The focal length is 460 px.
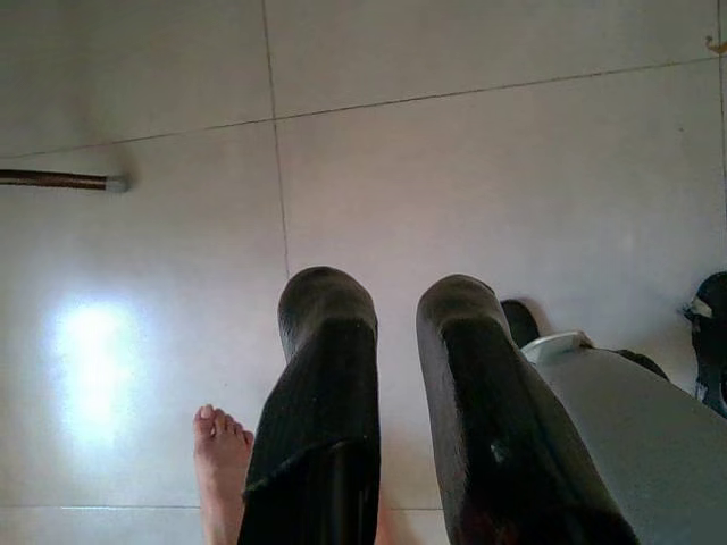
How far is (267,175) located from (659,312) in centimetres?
56.8

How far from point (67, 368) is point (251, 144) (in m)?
0.488

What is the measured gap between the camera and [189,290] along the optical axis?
0.712 meters

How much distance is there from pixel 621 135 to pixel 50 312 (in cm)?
90.3

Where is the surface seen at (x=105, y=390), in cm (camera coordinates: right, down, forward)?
(-43.1, 20.0, 75.0)

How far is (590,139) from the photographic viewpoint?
58.9 centimetres

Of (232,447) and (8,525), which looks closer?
(232,447)

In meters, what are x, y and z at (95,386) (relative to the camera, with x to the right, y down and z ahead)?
(-0.448, 0.195, 0.753)

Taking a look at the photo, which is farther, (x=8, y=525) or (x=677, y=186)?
(x=8, y=525)

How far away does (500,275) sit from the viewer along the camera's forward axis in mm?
618

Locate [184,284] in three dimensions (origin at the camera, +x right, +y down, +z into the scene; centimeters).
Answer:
(-28.4, 2.5, 71.2)

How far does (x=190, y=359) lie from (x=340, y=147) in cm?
40.3

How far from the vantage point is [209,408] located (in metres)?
0.570

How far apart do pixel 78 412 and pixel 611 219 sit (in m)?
0.873

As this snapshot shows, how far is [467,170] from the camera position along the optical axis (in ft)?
2.028

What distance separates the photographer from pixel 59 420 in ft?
2.535

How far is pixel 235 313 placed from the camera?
2.308ft

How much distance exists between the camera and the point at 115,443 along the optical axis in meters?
0.756

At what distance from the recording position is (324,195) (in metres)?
0.662

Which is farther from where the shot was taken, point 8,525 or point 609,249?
point 8,525

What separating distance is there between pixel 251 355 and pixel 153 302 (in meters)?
0.179
